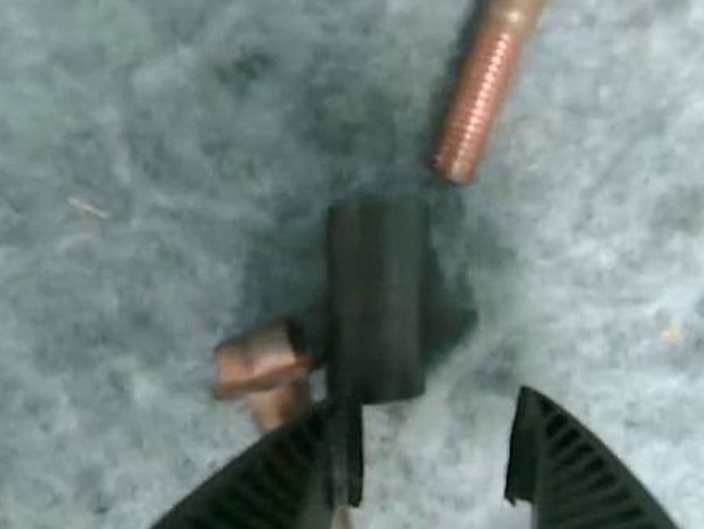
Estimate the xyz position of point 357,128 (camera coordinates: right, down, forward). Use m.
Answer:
(0.001, -0.025, 0.135)

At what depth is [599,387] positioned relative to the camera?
5.16 inches

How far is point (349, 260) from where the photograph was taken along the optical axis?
12.6cm

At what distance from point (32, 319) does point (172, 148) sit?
0.135 feet

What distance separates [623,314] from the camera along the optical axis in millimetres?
130

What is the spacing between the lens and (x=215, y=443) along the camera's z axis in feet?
0.452

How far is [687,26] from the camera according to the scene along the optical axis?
0.128m

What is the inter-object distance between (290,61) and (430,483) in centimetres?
8.3

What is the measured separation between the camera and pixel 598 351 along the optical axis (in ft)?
0.429

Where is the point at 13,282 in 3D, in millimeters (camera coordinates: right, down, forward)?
(-63, 3, 141)

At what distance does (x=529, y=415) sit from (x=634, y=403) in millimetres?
31

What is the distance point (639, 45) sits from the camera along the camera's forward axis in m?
0.129

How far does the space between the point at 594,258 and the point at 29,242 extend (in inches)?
4.14

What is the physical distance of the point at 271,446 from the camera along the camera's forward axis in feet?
0.343

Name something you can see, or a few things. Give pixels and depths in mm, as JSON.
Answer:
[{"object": "bolt", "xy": [262, 365], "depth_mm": 128}, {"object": "black sleeve", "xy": [378, 303], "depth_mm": 125}]
